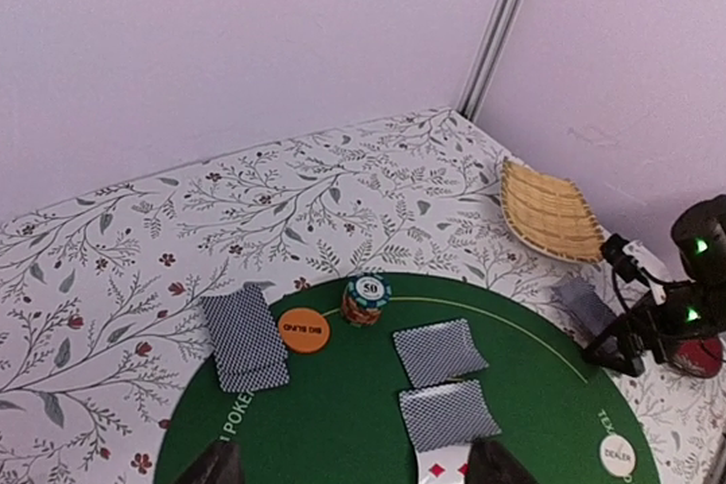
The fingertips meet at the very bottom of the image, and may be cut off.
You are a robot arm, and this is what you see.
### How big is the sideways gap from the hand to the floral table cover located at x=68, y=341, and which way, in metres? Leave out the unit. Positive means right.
-0.257

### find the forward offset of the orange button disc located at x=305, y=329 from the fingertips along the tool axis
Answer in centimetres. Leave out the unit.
27.4

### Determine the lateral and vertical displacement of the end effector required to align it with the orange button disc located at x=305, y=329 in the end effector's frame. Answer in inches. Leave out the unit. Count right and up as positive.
(-1.8, -7.0)

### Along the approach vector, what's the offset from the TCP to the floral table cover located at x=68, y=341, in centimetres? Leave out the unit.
20.9

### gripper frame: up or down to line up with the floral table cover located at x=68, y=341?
down

